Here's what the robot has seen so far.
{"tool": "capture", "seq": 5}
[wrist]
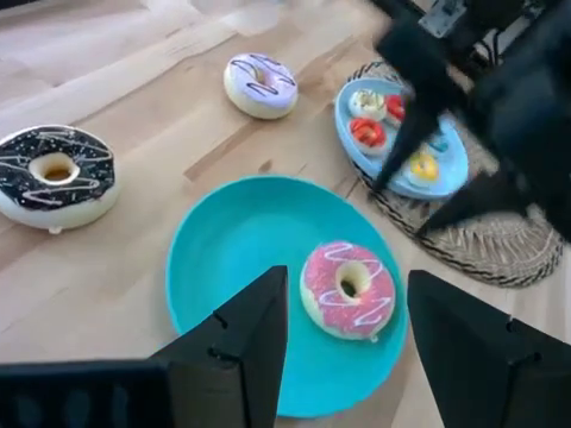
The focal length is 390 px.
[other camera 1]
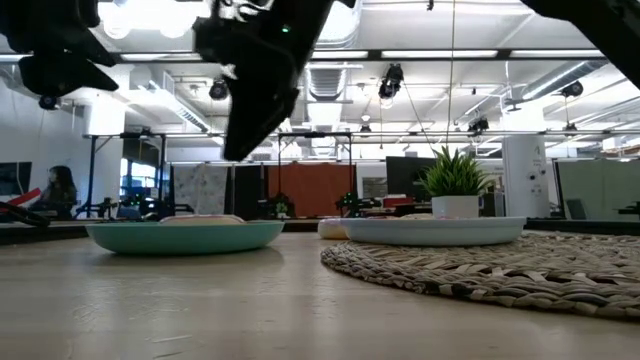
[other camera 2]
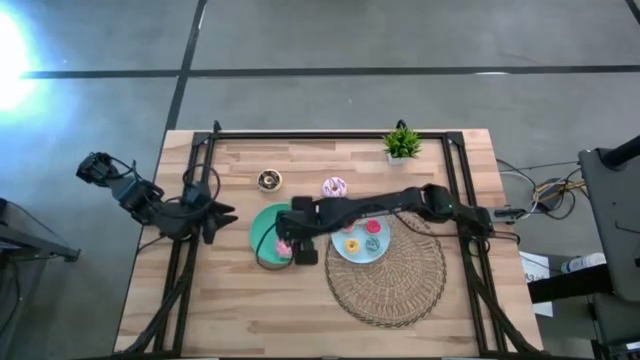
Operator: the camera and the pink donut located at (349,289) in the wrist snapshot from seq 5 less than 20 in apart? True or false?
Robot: True.
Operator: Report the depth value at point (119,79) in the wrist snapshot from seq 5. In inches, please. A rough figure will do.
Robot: Roughly 15 in.
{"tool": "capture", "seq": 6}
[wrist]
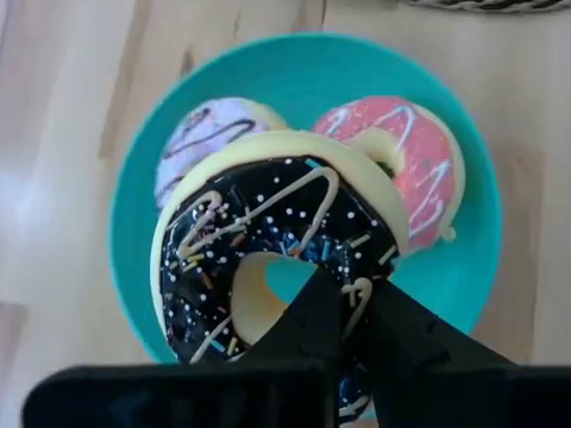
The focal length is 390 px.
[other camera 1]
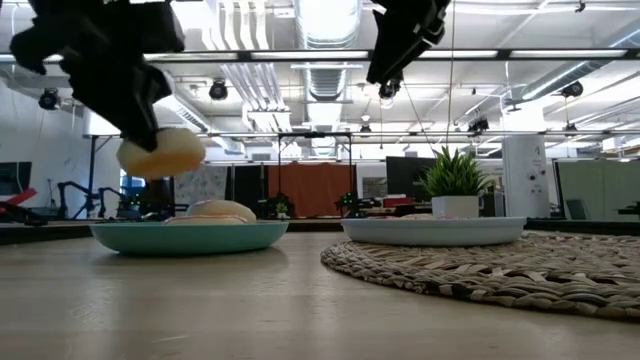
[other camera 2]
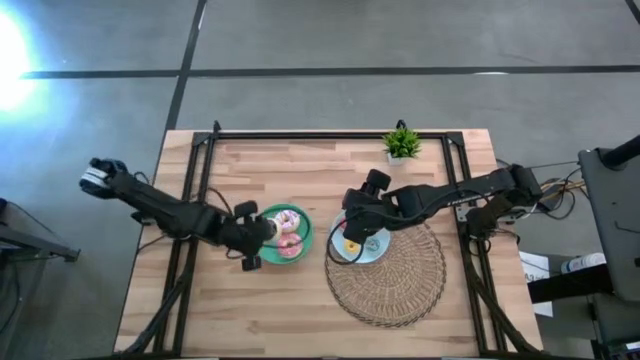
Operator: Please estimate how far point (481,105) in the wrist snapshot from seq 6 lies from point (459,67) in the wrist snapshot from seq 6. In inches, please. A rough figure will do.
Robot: It's about 1 in.
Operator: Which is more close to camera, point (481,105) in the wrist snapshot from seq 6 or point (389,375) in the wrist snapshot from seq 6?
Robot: Point (389,375) in the wrist snapshot from seq 6 is closest.
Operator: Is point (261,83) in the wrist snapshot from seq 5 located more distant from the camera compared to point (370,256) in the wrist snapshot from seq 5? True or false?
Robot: True.
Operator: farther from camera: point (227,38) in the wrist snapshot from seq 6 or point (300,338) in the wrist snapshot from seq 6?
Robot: The more distant is point (227,38) in the wrist snapshot from seq 6.
